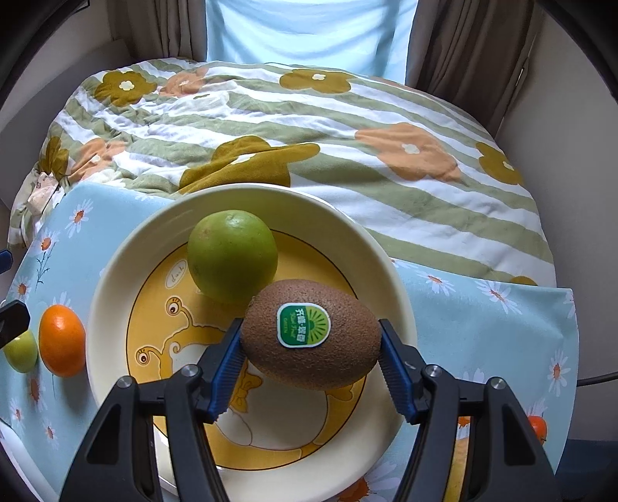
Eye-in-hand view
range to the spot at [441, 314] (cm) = 15.3
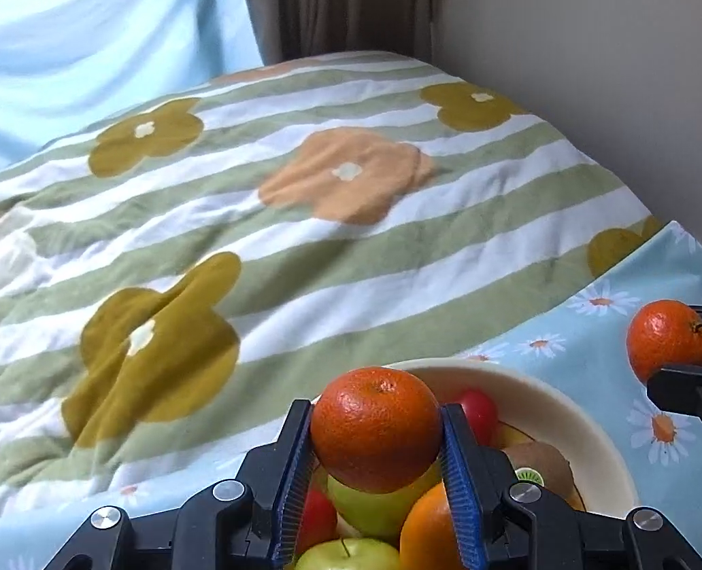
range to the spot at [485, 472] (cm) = 8.1
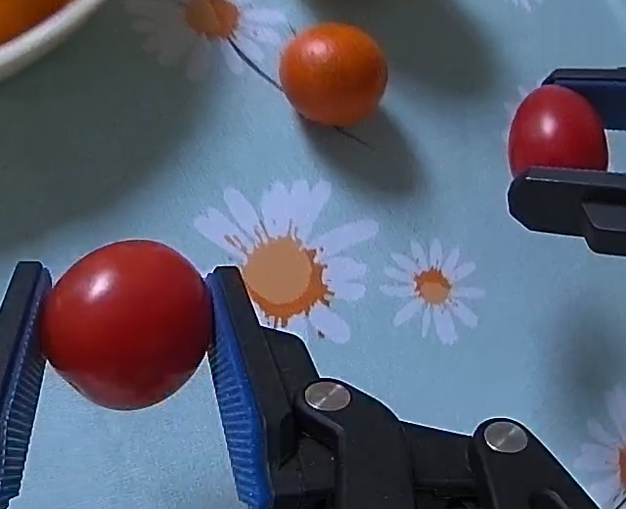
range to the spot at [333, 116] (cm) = 19.1
